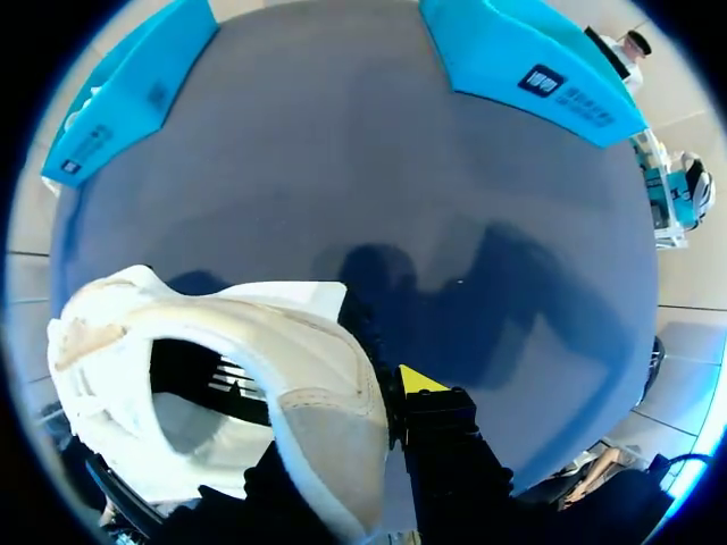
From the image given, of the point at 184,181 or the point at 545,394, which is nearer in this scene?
the point at 184,181

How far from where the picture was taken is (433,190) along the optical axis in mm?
221

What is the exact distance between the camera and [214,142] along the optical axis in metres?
0.192

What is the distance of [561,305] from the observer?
24.3 centimetres

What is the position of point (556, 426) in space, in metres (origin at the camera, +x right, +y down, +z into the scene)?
(0.280, 0.234, 0.248)

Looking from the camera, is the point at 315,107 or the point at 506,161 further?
the point at 506,161

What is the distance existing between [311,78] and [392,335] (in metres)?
0.309

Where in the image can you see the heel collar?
(323,382)

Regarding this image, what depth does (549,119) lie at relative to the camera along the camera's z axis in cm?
24.1

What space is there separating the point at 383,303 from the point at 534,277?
0.587 feet

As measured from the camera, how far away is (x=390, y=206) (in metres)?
0.216

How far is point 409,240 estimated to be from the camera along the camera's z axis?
0.218 m

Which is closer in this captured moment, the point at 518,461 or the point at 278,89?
the point at 278,89

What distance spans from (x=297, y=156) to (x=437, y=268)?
17.8 cm

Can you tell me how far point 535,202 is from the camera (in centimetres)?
23.7

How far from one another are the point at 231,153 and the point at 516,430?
1.598 ft

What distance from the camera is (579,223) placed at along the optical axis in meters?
0.249

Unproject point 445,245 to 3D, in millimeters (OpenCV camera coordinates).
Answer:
(64, -32, 223)
